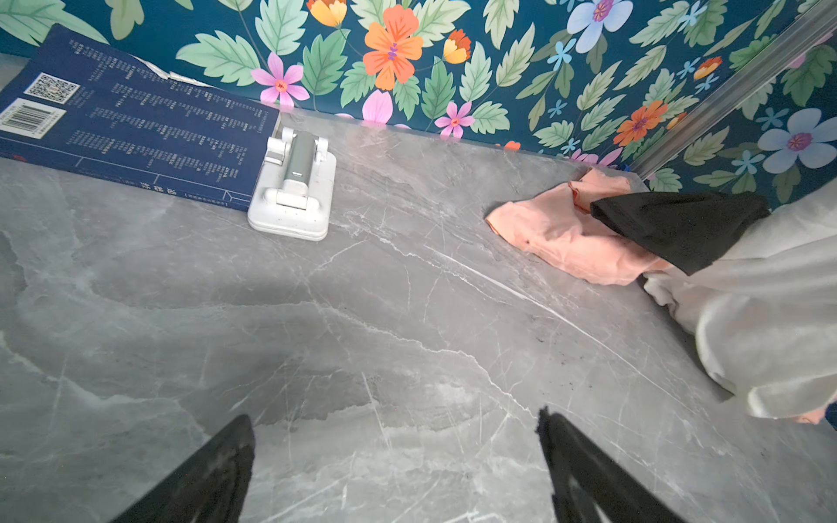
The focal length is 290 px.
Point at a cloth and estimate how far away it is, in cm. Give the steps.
Location: (547, 225)
Edge pixels: (555, 187), (595, 282)
Size in pixels = √((595 - 555)² + (282 - 187)²) = 103 px
True size ≈ 14.2 cm
Depth = focal length × true size / size in pixels = 290 × 14.2 / 103 = 40.0 cm
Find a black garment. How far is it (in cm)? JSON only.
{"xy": [687, 227], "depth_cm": 32.5}
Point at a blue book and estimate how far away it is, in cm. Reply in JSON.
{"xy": [94, 117], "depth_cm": 24.0}
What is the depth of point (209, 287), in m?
0.216
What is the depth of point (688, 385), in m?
0.340
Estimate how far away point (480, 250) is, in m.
0.332
